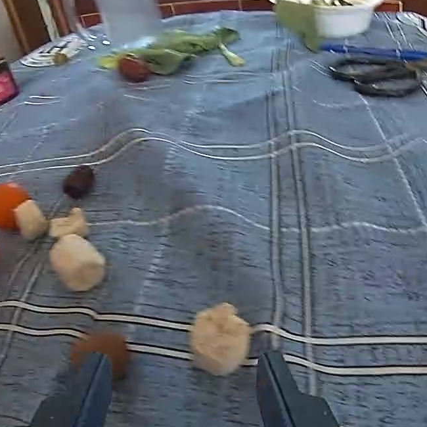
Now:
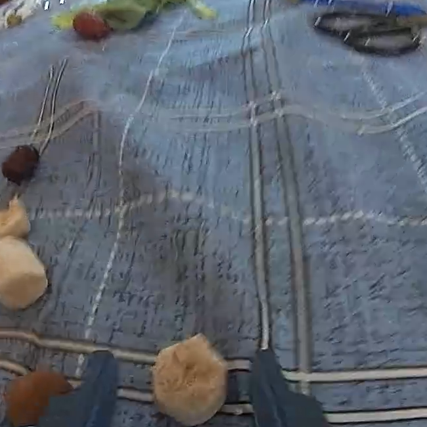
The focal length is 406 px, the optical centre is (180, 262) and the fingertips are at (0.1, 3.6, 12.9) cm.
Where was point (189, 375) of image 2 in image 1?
[220, 331]
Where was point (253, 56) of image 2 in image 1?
[275, 99]
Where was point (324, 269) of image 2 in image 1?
[326, 264]
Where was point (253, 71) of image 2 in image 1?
[275, 112]
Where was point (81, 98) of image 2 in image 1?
[129, 130]
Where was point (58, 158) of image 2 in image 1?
[110, 179]
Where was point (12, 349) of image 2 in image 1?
[74, 321]
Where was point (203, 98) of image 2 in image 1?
[233, 133]
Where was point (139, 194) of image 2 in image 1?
[180, 207]
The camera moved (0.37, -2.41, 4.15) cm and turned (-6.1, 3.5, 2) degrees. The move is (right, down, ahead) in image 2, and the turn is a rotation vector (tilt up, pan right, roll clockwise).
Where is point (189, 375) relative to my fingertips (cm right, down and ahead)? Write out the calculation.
Same point in image 1: (220, 331)
Lens distortion: small
Without the rotation = (220, 331) rotated by (6.1, -3.5, -2) degrees = (196, 286)
Parallax in y = 286 - 375 = -89 px
Pixels from centre = 286 - 262 = 24 px
Depth = (focal length × move down - pixels from centre × move ahead) / parallax = (406 × (-2.41) - 24 × 4.15) / (-89) = (-978.46 - 99.6) / (-89) = -1078.06 / (-89) = 12.1 cm
Right of the camera = (x - centre x) × depth / focal length = (189 - 180) × 12.1 / 406 = 0.3 cm
Down from the camera = (y - centre y) × depth / focal length = (375 - 262) × 12.1 / 406 = 3.4 cm
Offset = (right, down, depth) - fingertips = (0.3, 3.4, 12.1) - (0.1, 3.6, 12.9) = (0.2, -0.2, -0.8) cm
Between the fingers? yes
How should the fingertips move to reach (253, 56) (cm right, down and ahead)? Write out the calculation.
Same point in image 1: (275, 99)
Lens distortion: too large to triangulate
Depth ≈ 24.1 cm
Right of the camera ≈ 4.8 cm
Down from the camera ≈ -13.7 cm
Offset = (right, down, depth) - fingertips = (4.8, -13.7, 24.1) - (0.1, 3.6, 12.9) = (4.7, -17.3, 11.2) cm
Between the fingers? no
